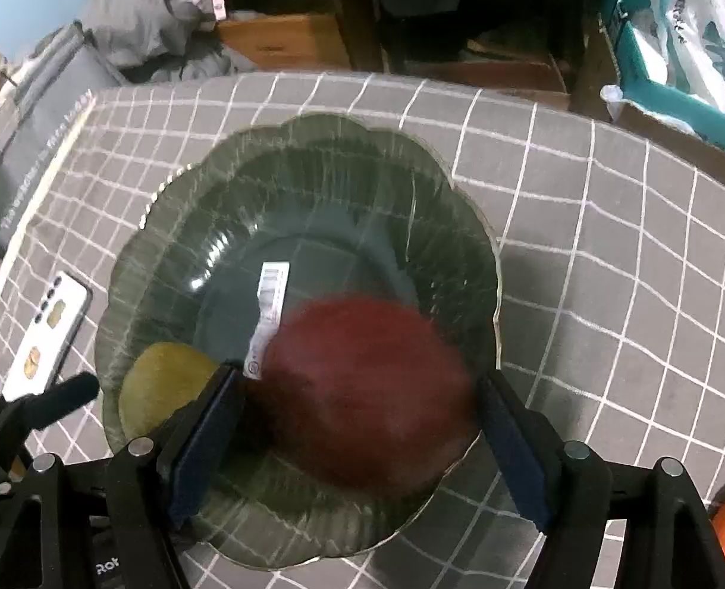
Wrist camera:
**Question:** Please report the distance between the lens and the white phone at (48, 335). No need to be exact.
**Answer:** 253 millimetres

**Question:** Please report the distance between the lens and the spot at pixel (498, 388). No need to be exact.
**Answer:** 100 millimetres

**Question:** Please report the distance between the lens and the yellow-green fruit at (164, 389). No need to be exact.
**Answer:** 155 millimetres

